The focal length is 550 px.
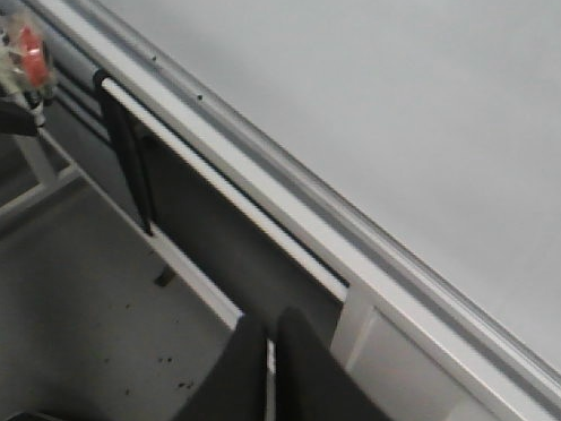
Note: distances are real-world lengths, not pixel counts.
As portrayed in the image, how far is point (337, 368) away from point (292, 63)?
205 mm

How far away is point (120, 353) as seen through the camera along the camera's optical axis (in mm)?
1141

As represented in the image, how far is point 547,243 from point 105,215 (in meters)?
1.203

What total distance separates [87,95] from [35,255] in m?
0.815

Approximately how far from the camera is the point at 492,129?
0.675 feet

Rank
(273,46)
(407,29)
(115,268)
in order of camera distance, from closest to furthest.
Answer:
(407,29)
(273,46)
(115,268)

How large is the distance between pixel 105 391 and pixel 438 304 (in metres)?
0.936

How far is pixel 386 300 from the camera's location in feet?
1.164

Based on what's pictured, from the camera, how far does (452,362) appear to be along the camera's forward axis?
13.46 inches

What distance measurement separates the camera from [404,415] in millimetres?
468

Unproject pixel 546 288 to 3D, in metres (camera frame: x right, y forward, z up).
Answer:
(0.115, 0.242, -0.033)

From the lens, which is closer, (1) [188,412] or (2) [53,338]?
(1) [188,412]

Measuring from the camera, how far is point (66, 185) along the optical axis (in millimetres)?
1329

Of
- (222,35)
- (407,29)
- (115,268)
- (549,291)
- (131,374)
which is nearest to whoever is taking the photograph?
(407,29)

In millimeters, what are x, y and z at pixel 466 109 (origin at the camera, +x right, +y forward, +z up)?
(69, 207, 38)

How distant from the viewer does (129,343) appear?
1.154 meters

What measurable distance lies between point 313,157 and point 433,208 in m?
0.077

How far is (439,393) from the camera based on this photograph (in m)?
0.400

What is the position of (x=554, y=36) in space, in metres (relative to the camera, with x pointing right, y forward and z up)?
(0.084, 0.172, 0.053)

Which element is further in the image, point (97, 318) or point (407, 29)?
point (97, 318)

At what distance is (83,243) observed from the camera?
1268mm

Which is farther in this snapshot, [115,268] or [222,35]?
[115,268]

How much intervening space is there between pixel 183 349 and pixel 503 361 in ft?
3.029
